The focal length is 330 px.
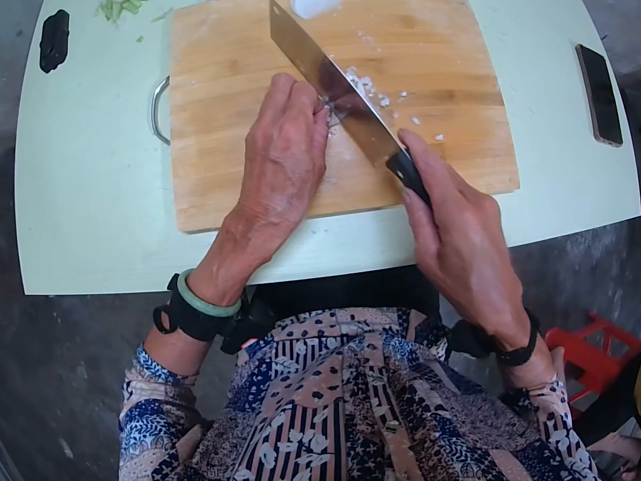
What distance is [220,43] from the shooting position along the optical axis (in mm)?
287

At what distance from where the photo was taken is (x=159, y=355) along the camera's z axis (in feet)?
0.925

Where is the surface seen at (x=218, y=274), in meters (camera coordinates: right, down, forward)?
(-0.088, 0.030, 0.270)

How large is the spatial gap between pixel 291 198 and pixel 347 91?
0.440ft

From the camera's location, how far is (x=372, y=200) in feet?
1.061

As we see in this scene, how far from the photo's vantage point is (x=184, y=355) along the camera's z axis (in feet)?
0.946

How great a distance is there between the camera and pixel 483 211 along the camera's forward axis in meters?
0.199

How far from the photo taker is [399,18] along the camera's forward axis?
0.300m

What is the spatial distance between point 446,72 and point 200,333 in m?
0.380

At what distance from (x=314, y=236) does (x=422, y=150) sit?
0.483 feet

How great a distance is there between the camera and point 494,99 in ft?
1.027

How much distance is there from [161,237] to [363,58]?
0.293 metres

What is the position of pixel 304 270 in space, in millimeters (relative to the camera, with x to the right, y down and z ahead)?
(-16, 30, 330)

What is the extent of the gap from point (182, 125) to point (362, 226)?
0.718ft

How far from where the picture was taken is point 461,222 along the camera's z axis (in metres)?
0.200

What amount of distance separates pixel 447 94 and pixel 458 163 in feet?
0.256

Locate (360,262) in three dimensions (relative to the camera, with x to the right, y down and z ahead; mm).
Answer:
(42, 23, 337)

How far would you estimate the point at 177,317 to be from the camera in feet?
0.922
